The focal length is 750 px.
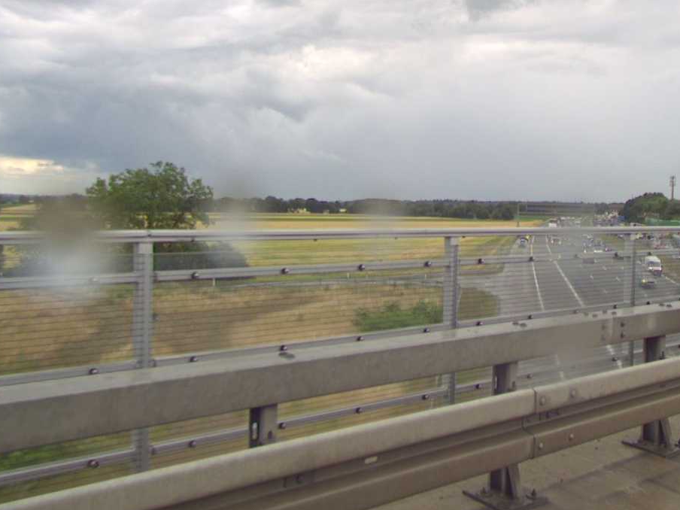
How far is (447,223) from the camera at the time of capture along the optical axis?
15.3ft

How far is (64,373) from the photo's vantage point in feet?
155

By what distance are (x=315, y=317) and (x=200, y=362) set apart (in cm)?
1895

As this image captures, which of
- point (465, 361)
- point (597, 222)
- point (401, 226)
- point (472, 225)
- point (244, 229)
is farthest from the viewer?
point (465, 361)

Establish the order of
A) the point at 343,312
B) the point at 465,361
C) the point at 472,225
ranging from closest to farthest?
the point at 472,225 → the point at 465,361 → the point at 343,312

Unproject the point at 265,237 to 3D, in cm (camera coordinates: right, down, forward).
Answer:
(-39, -9, 405)

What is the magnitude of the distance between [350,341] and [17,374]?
19849mm

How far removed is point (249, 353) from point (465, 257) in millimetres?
41257

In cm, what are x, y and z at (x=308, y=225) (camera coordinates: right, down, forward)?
(-17, -16, 419)

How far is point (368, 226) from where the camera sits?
4.32m

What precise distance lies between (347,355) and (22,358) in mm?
20086

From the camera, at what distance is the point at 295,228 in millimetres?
4059

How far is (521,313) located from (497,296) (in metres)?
69.3

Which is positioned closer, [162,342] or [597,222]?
[597,222]

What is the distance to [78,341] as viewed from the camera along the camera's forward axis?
54214mm

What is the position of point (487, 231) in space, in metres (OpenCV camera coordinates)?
(0.98, -0.15, 4.88)

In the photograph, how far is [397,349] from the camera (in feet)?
146

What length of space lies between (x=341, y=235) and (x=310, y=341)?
41966 mm

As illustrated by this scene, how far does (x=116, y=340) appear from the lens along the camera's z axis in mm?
54524

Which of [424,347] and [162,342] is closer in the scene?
[424,347]

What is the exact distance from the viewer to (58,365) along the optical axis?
46552 mm

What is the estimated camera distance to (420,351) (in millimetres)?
45904

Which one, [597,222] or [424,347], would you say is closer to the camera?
[597,222]
